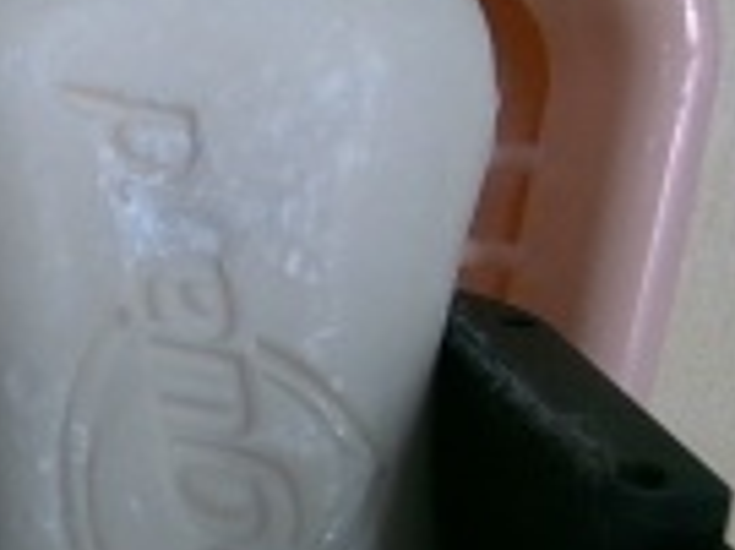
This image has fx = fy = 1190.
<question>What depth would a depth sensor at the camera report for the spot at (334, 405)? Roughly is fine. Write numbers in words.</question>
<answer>Three inches.</answer>
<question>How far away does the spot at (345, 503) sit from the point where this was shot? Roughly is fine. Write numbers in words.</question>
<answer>Three inches.</answer>
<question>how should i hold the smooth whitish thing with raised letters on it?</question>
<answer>firmly but gently, it could be slippery</answer>
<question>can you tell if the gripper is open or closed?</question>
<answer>can't tell, only one black jaw shows</answer>
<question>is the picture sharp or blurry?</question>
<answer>pretty blurry and low-res</answer>
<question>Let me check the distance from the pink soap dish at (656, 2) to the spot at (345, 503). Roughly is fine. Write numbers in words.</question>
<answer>Two inches.</answer>
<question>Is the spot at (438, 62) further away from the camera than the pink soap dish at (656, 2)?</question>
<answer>No.</answer>
